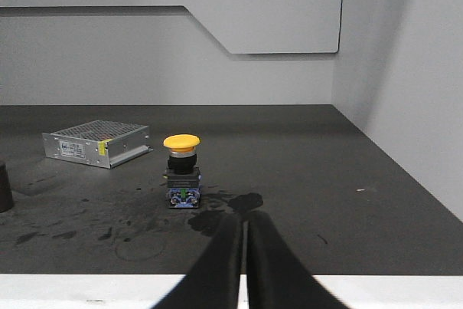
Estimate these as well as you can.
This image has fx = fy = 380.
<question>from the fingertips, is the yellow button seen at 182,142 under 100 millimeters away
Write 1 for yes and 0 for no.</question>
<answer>0</answer>
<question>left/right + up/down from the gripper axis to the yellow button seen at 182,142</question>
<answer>left by 62 millimeters and down by 69 millimeters</answer>
